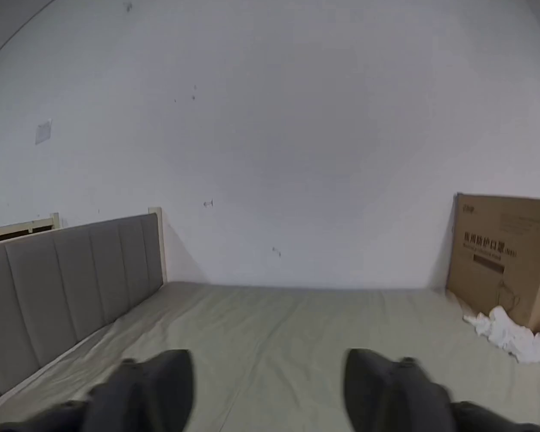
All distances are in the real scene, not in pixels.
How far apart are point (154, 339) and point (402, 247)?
1.128 metres

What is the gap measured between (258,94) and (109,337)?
1.176 m

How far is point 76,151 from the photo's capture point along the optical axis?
3.984ft

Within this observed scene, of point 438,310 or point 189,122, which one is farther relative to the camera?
point 189,122

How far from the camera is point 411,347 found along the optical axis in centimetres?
57.9

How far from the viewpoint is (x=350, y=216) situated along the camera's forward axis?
109.6cm

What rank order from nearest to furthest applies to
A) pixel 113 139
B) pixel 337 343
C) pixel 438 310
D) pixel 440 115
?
pixel 337 343, pixel 438 310, pixel 440 115, pixel 113 139

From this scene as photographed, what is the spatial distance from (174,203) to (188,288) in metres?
0.433

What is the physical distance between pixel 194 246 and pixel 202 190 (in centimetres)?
28.2

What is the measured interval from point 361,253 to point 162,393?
114.2 centimetres

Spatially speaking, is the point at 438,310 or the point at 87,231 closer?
the point at 87,231

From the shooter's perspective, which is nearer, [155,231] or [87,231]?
[87,231]

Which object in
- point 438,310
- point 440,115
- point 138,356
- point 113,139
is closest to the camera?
point 138,356

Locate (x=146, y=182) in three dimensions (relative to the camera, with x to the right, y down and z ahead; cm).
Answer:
(-65.1, -19.1, 118.2)

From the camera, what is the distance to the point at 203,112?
1.126m

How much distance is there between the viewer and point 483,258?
0.780 meters

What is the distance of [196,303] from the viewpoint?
0.916m

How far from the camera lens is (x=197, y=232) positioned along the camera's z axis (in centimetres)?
117.6

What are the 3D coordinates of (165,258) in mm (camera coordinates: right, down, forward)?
(-557, 215, 1201)

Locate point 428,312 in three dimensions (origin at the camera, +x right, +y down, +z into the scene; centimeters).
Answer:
(63.9, 36.7, 79.2)

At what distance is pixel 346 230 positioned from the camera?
1.102 m

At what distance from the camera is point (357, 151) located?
1.069m

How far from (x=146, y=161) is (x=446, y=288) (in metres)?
1.718
